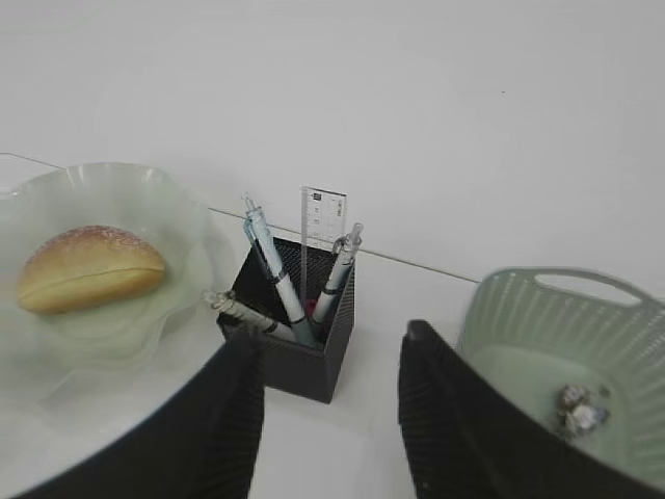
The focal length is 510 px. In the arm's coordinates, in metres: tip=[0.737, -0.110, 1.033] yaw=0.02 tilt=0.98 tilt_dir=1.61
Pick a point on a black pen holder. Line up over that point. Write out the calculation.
Black pen holder: pixel (298, 369)
Going straight down, the gripper lands at: (336, 475)
Error right in the image ≈ -0.024 m
Error up in the image ≈ 0.059 m
Image right, in the arm's axes = (cos(yaw), sin(yaw)) = (cos(0.02), sin(0.02)) = (1.000, 0.020)
Image up, in the arm's axes = (-sin(yaw), cos(yaw)) = (-0.020, 1.000)
Move = error right × image right + error up × image up = -0.024 × (1.000, 0.020) + 0.059 × (-0.020, 1.000) = (-0.025, 0.059) m
Target = tip + move = (0.737, -0.110) + (-0.025, 0.059) = (0.712, -0.051) m
Length of the move = √((-0.025)² + 0.059²) = 0.064 m
Lined up before moving (within 0.02 m)? 0.064 ≥ 0.02, so no
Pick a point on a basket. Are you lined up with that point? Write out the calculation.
Basket: pixel (536, 337)
Going straight down, the gripper lands at: (336, 475)
Error right in the image ≈ 0.161 m
Error up in the image ≈ 0.094 m
Image right, in the arm's axes = (cos(yaw), sin(yaw)) = (cos(0.02), sin(0.02)) = (1.000, 0.020)
Image up, in the arm's axes = (-sin(yaw), cos(yaw)) = (-0.020, 1.000)
Move = error right × image right + error up × image up = 0.161 × (1.000, 0.020) + 0.094 × (-0.020, 1.000) = (0.159, 0.097) m
Target = tip + move = (0.737, -0.110) + (0.159, 0.097) = (0.896, -0.013) m
Length of the move = √(0.159² + 0.097²) = 0.186 m
Lined up (within 0.02 m)? 0.186 ≥ 0.02, so no
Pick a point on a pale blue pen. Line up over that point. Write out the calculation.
Pale blue pen: pixel (257, 231)
Going straight down, the gripper lands at: (336, 475)
Error right in the image ≈ -0.050 m
Error up in the image ≈ 0.138 m
Image right, in the arm's axes = (cos(yaw), sin(yaw)) = (cos(0.02), sin(0.02)) = (1.000, 0.020)
Image up, in the arm's axes = (-sin(yaw), cos(yaw)) = (-0.020, 1.000)
Move = error right × image right + error up × image up = -0.050 × (1.000, 0.020) + 0.138 × (-0.020, 1.000) = (-0.053, 0.137) m
Target = tip + move = (0.737, -0.110) + (-0.053, 0.137) = (0.684, 0.027) m
Length of the move = √((-0.053)² + 0.137²) = 0.147 m
Lined up before moving (within 0.02 m)? 0.147 ≥ 0.02, so no
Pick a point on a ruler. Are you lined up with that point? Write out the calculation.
Ruler: pixel (324, 207)
Going straight down, the gripper lands at: (336, 475)
Error right in the image ≈ -0.003 m
Error up in the image ≈ 0.139 m
Image right, in the arm's axes = (cos(yaw), sin(yaw)) = (cos(0.02), sin(0.02)) = (1.000, 0.020)
Image up, in the arm's axes = (-sin(yaw), cos(yaw)) = (-0.020, 1.000)
Move = error right × image right + error up × image up = -0.003 × (1.000, 0.020) + 0.139 × (-0.020, 1.000) = (-0.006, 0.139) m
Target = tip + move = (0.737, -0.110) + (-0.006, 0.139) = (0.731, 0.029) m
Length of the move = √((-0.006)² + 0.139²) = 0.139 m
Lined up (within 0.02 m)? 0.139 ≥ 0.02, so no
